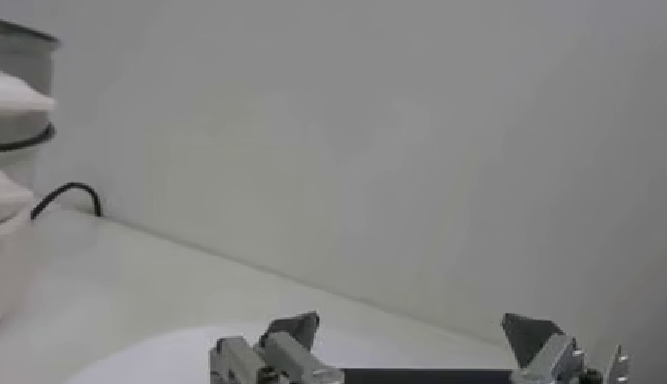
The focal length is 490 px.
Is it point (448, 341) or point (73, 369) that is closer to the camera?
point (73, 369)

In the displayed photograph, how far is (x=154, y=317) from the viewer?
469 millimetres

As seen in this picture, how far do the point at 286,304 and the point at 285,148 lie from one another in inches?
6.89

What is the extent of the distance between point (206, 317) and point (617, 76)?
0.461m

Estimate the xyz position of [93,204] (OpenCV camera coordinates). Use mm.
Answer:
(-304, 17, 660)

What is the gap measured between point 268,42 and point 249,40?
0.077 ft

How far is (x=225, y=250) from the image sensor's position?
0.614m

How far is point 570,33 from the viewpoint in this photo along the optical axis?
0.451 m

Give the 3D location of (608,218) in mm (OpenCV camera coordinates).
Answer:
(279, 26, 465)

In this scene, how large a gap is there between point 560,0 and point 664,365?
39.0 centimetres

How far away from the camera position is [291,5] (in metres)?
0.543

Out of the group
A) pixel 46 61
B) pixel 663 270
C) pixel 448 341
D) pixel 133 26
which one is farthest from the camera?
pixel 133 26

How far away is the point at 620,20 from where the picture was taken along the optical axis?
43.6cm

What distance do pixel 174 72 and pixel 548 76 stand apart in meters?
0.419

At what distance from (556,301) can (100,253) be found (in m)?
0.502

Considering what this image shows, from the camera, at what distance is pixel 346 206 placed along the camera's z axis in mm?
553

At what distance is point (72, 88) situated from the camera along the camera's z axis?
0.647 meters

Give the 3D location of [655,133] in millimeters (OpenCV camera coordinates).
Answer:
(312, -57, 439)

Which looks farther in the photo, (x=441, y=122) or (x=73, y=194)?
(x=73, y=194)

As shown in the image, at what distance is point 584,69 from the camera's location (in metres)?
0.452

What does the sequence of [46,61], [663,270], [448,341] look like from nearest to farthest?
[46,61] < [663,270] < [448,341]

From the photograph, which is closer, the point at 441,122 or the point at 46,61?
the point at 46,61

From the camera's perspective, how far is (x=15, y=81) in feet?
1.033
